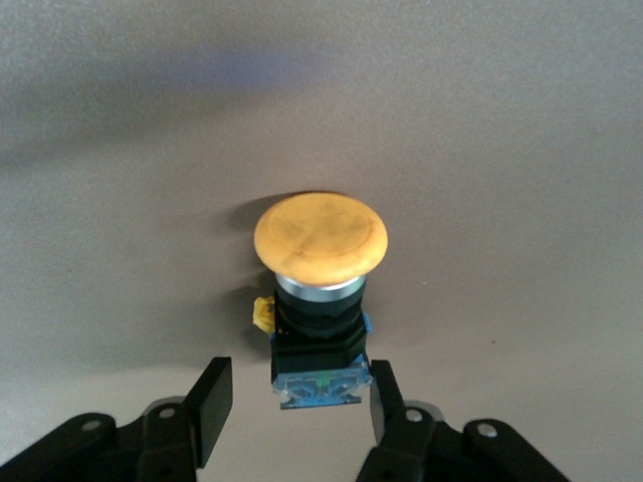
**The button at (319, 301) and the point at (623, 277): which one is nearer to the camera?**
The button at (319, 301) is closer to the camera.

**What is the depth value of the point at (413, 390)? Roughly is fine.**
About 20 centimetres from the camera.

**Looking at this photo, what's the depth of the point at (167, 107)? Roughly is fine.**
The camera is 11 centimetres from the point at (167, 107).

